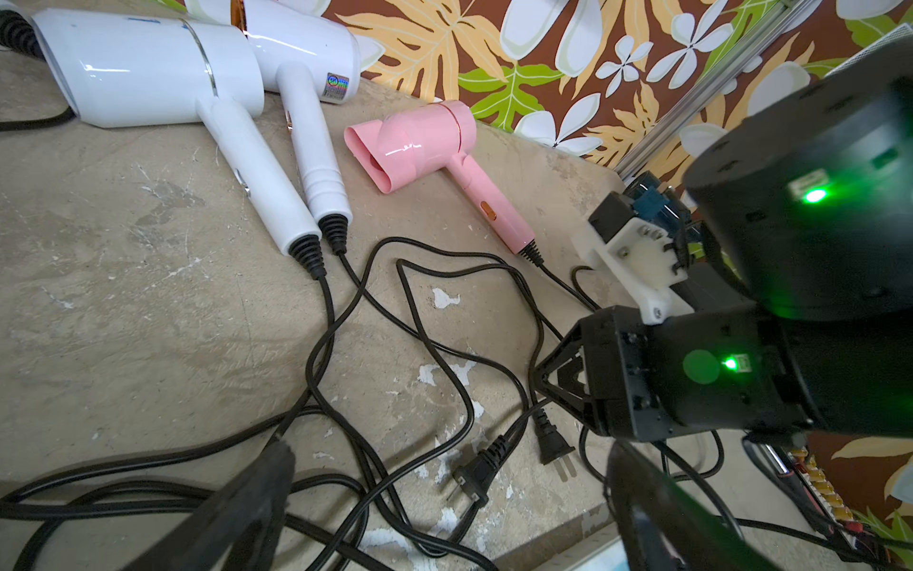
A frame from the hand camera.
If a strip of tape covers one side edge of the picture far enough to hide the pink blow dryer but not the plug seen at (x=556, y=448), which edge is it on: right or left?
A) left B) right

A

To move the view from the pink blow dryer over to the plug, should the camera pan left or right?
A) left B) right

B

